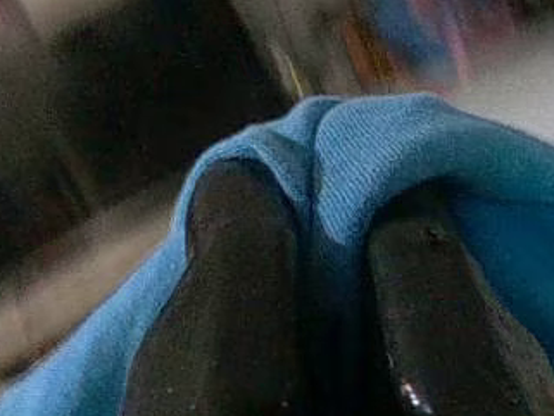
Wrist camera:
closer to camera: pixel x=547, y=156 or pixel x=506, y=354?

pixel x=506, y=354

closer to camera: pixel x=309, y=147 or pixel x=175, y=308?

pixel x=175, y=308

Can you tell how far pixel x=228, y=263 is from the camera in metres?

0.069

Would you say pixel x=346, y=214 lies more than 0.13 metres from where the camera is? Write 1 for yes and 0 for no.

0

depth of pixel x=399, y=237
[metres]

0.073

